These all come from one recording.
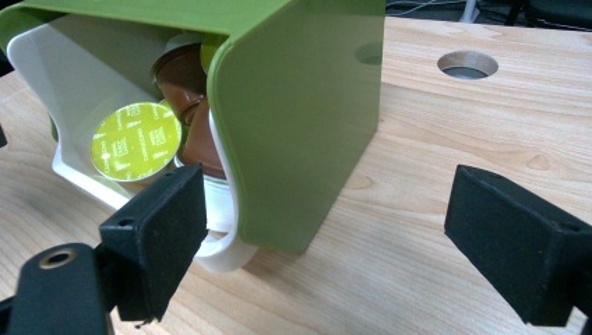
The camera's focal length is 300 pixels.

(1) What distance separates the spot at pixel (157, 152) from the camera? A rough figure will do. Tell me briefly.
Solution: Maybe 17 centimeters.
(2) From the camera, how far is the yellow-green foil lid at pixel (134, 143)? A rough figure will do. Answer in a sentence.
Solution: I'd say 17 centimeters.
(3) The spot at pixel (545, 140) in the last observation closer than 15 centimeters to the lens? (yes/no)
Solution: no
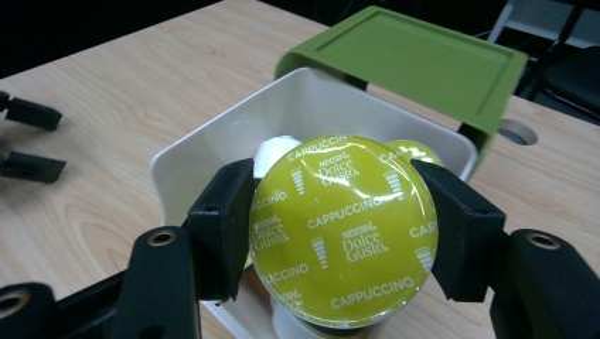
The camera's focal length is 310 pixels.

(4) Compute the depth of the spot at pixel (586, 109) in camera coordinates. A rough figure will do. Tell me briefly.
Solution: About 79 centimeters from the camera.
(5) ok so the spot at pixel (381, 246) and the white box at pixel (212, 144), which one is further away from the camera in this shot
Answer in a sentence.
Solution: The white box at pixel (212, 144) lies farther out.
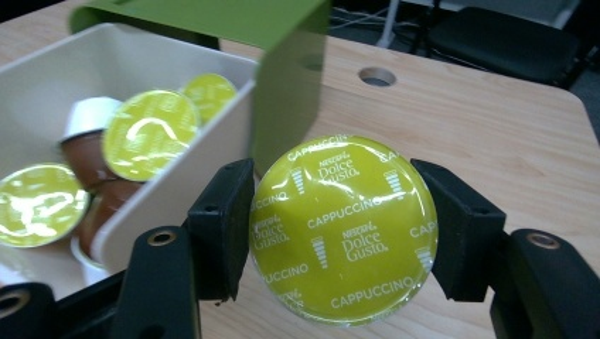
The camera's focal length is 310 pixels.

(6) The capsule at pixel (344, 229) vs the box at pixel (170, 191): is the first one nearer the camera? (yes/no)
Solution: yes
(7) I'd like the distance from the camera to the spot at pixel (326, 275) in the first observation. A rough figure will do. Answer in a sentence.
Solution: I'd say 16 centimeters.
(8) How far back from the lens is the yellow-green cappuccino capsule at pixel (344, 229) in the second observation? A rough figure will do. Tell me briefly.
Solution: Approximately 8 centimeters.
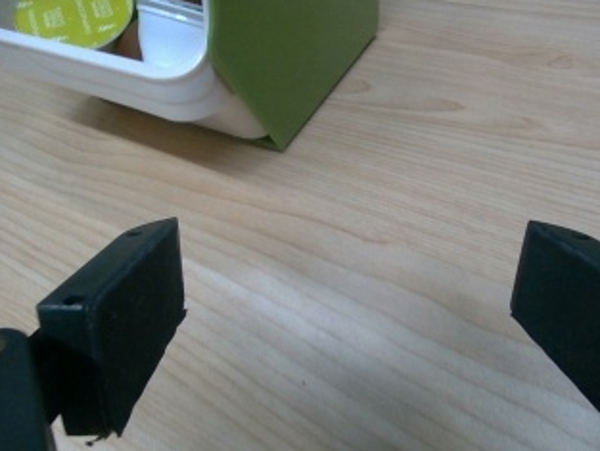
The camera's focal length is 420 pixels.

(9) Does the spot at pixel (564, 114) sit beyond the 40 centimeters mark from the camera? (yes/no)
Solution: no
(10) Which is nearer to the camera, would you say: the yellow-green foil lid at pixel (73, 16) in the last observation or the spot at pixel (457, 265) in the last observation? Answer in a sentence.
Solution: I'd say the spot at pixel (457, 265) in the last observation.
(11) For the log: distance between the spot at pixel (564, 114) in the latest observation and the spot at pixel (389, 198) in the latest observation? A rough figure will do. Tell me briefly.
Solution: 10 centimeters
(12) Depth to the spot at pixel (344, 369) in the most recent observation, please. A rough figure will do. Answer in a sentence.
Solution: The spot at pixel (344, 369) in the most recent observation sits about 13 centimeters away.
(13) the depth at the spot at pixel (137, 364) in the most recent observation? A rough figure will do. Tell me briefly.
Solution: 7 centimeters or so.
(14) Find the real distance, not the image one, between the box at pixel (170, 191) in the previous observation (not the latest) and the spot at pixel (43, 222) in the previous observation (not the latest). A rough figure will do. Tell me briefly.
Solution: Just about 11 centimeters.
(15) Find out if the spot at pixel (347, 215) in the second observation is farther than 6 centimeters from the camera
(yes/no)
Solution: yes
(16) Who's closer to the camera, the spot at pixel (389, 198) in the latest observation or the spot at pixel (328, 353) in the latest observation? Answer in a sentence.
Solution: The spot at pixel (328, 353) in the latest observation is the nearer one.
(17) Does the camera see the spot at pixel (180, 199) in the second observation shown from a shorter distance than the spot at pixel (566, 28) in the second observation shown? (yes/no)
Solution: yes
